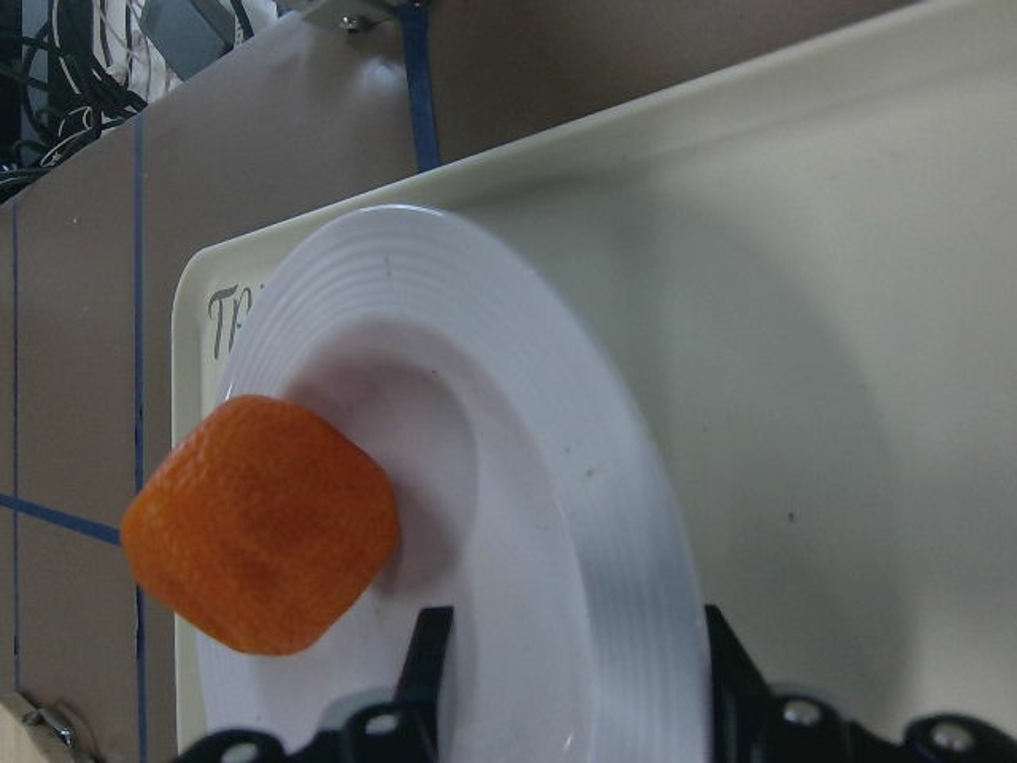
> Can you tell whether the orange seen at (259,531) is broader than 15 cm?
No.
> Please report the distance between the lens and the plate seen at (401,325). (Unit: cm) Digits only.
17
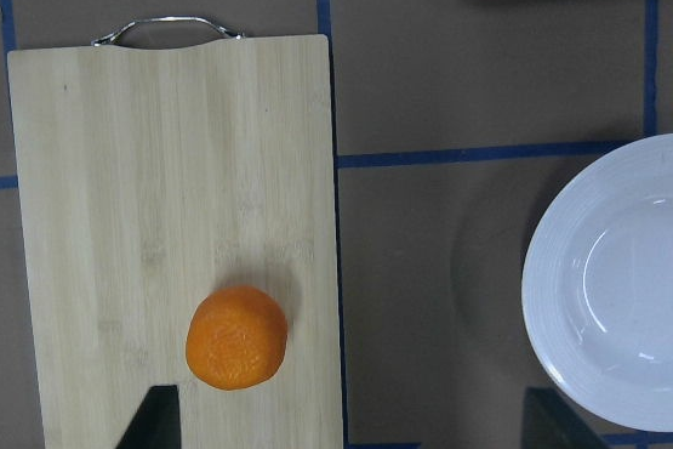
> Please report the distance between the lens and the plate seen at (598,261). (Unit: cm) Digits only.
43
